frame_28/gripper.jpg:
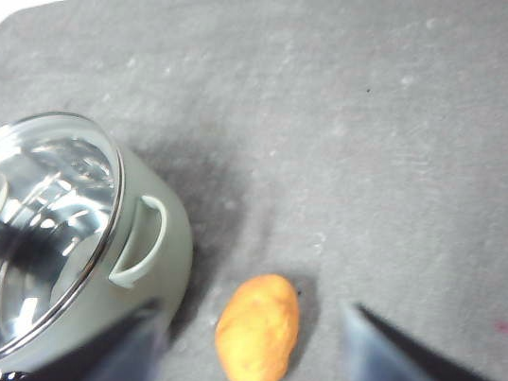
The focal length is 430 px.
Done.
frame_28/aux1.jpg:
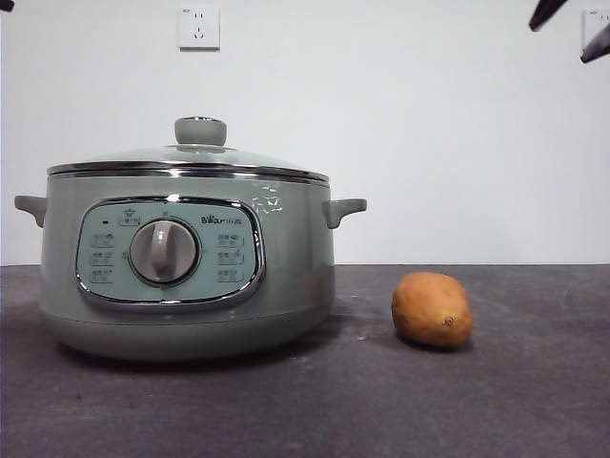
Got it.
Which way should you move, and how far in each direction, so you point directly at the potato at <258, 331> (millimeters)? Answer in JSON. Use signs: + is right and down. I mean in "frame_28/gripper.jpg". {"right_mm": 5, "down_mm": 121}
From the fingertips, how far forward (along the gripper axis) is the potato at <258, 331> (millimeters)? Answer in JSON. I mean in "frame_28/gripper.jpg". {"result_mm": 159}
